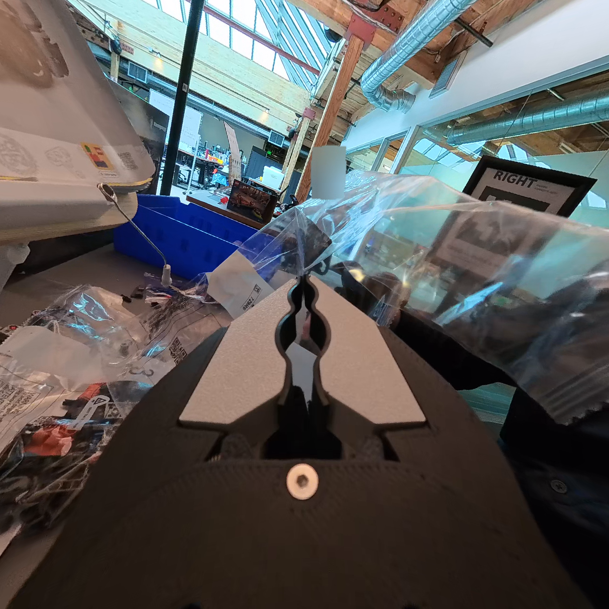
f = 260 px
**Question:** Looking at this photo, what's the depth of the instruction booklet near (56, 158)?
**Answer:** Looks like 14.3 cm.

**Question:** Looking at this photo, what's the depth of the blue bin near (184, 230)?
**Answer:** Looks like 44.3 cm.

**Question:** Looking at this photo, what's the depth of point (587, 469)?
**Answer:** Looks like 30.3 cm.

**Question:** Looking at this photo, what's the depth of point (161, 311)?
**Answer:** Looks like 33.3 cm.

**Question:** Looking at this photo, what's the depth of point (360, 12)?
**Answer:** Looks like 301.9 cm.

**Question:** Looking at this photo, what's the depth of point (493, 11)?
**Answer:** Looks like 275.2 cm.

